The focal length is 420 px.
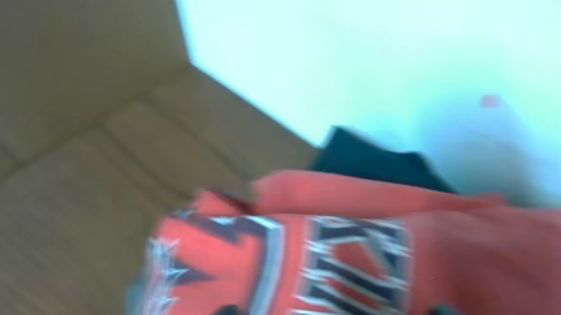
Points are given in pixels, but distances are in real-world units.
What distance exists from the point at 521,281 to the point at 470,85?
0.472 feet

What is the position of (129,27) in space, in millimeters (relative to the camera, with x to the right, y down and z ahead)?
(-153, -133, 465)

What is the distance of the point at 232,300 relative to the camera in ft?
0.593

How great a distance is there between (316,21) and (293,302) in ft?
0.818

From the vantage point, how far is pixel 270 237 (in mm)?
189

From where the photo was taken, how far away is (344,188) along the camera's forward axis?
240 millimetres

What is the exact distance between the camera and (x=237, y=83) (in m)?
0.508

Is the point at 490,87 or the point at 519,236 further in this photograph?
the point at 490,87

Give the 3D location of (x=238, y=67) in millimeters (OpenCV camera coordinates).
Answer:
(-44, -99, 481)

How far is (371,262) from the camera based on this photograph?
181mm

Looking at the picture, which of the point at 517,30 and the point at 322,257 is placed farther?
the point at 517,30

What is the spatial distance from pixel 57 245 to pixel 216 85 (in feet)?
0.800

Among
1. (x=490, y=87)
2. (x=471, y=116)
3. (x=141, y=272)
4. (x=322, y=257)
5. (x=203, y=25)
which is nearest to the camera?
(x=322, y=257)

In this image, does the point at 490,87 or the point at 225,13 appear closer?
the point at 490,87

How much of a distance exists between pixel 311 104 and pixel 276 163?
7.4cm

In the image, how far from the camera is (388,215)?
22.7 cm

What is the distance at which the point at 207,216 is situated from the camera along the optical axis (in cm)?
20.5

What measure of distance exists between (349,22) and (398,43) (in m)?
0.045

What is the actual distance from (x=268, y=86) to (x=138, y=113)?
156mm

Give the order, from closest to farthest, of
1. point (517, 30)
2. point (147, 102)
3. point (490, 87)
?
point (517, 30) → point (490, 87) → point (147, 102)

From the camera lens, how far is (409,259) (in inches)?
7.25

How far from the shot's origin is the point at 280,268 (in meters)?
0.181

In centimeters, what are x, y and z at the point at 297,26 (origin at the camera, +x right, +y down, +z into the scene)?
(1.6, -11.2, 37.1)
